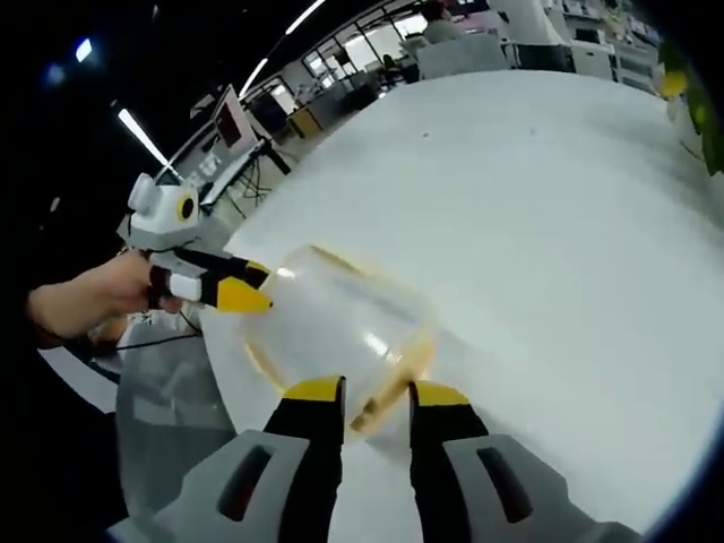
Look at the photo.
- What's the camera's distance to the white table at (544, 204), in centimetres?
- 20.1 centimetres.
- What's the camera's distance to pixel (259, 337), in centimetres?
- 18.4 centimetres.
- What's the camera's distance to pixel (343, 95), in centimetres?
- 376.1 centimetres.
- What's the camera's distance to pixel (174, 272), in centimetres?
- 15.7 centimetres.
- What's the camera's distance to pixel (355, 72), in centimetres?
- 353.9 centimetres.
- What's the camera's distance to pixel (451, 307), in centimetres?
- 19.9 centimetres.
